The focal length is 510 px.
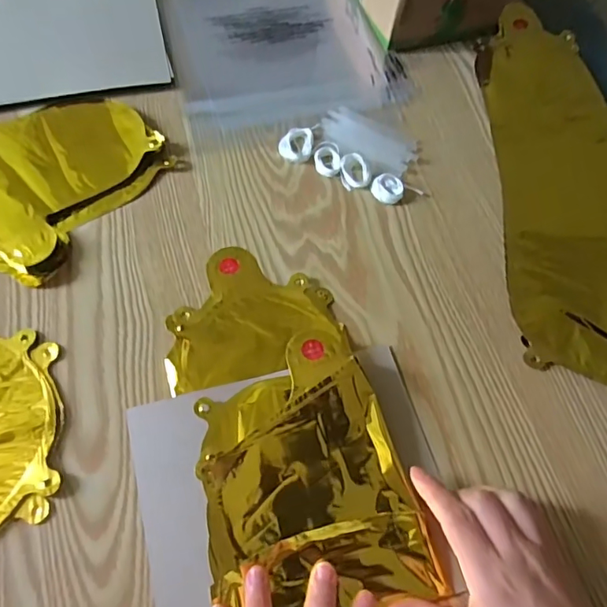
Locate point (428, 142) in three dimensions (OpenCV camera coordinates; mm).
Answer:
(117, -151, 490)

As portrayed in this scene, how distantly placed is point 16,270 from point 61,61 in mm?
245

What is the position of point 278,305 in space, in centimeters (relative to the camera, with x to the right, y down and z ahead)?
(-2.0, 0.2, 39.1)

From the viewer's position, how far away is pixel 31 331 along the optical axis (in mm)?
368

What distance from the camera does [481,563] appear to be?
28.0cm

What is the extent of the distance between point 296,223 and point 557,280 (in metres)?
0.21

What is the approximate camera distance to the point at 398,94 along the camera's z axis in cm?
51.7

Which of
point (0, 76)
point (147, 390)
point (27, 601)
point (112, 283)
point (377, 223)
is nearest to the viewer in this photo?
point (27, 601)

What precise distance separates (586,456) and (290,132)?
356 mm

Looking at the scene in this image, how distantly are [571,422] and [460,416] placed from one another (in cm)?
8.0

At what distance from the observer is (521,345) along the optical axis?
394 mm

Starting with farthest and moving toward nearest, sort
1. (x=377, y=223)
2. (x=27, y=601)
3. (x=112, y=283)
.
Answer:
(x=377, y=223) → (x=112, y=283) → (x=27, y=601)

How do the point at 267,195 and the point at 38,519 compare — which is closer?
the point at 38,519

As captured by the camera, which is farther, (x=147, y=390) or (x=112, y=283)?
(x=112, y=283)

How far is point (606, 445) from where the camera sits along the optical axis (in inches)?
14.36

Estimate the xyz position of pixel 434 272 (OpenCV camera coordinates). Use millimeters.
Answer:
(106, -25, 422)

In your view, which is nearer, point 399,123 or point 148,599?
point 148,599

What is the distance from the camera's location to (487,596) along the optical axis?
0.897 feet

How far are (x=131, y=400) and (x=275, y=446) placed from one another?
10.7 centimetres

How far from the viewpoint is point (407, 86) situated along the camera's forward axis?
524 millimetres

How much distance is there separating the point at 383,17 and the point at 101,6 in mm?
293

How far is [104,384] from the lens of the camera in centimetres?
35.6

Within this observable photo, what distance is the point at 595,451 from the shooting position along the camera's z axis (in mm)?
362
